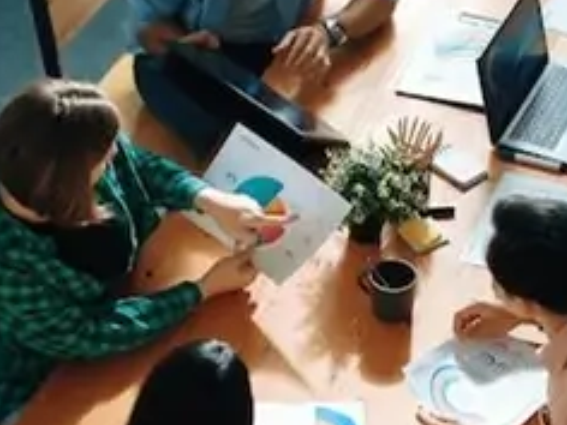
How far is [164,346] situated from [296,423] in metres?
0.25

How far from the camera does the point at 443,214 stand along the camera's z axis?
333 cm

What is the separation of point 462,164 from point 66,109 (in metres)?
0.77

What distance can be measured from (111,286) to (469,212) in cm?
60

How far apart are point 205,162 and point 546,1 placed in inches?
30.3

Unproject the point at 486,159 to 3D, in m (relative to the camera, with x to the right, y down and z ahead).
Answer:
(0.34, -0.09, 3.45)

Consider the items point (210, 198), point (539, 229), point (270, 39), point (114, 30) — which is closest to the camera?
point (539, 229)

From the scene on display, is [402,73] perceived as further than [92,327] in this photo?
Yes

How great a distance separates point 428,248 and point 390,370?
0.28 metres

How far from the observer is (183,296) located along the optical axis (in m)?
3.10

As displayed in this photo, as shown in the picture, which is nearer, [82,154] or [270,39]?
[82,154]

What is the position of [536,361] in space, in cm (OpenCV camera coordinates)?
(38, 22, 307)

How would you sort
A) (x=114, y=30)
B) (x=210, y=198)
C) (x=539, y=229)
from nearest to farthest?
(x=539, y=229) < (x=210, y=198) < (x=114, y=30)

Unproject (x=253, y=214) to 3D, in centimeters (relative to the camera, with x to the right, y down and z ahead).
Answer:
(-5, 0, 319)

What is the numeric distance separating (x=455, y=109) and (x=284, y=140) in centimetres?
33

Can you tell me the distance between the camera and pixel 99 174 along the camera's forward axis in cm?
310

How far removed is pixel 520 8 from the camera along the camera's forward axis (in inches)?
138

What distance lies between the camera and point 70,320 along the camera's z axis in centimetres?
303

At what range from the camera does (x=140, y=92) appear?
368 cm

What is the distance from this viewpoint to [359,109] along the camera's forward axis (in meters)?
3.56

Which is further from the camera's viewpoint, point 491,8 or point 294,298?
point 491,8

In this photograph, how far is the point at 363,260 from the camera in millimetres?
3233

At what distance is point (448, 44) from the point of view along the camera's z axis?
3.72 metres
